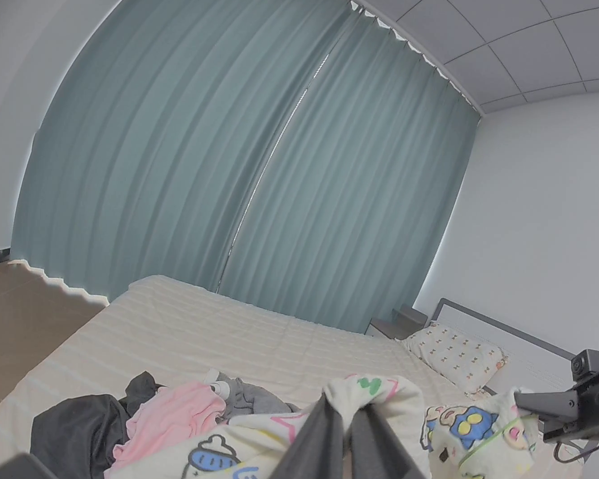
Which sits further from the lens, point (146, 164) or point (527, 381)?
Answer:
point (146, 164)
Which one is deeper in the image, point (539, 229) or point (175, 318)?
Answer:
point (539, 229)
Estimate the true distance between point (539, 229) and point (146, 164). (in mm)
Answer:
2590
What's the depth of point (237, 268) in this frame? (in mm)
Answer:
1538
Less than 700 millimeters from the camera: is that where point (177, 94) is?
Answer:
No
